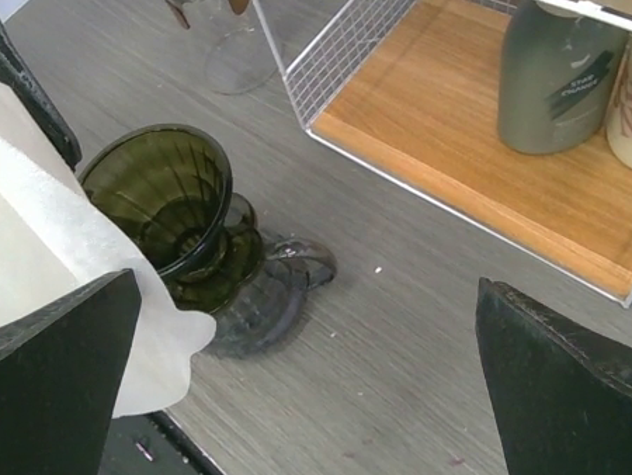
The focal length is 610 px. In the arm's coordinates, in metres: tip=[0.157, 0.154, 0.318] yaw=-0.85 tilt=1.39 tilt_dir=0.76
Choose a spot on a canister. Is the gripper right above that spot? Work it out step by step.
Canister: at (558, 69)
Going straight down, the gripper lands at: (421, 456)
Gap right in the picture: about 0.117 m
Gap up in the picture: about 0.213 m
Picture right, in the arm's axes = (cos(yaw), sin(yaw)) = (cos(-0.85), sin(-0.85)) = (0.660, -0.751)
Picture up, in the arm's axes = (-sin(yaw), cos(yaw)) = (0.751, 0.660)
Move = gap right * picture right + gap up * picture up = 0.117 * (0.660, -0.751) + 0.213 * (0.751, 0.660) = (0.237, 0.053) m
Target = tip + move = (0.157, 0.154) + (0.237, 0.053) = (0.394, 0.207) m
Length of the move = sqrt(0.237^2 + 0.053^2) = 0.243 m
Lined up (within 0.02 m)? 0.243 >= 0.02, so no
